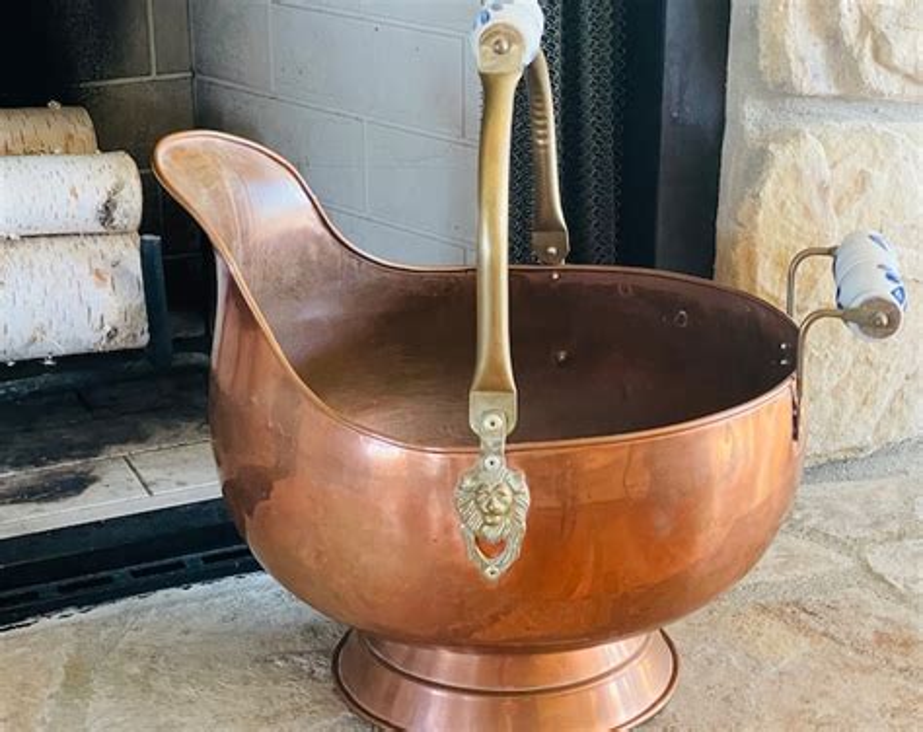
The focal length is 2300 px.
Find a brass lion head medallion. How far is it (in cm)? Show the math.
Location: (493, 514)
Endpoints: (493, 460), (495, 579)
Apparent size = √((495 - 493)² + (579 - 460)²) = 119 px
Real size ≈ 7.2 cm
Depth = focal length × real size / apparent size = 2300 × 7.2 / 119 = 139.2 cm
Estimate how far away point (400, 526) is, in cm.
142.3
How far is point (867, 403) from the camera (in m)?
1.99
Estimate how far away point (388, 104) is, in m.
2.06
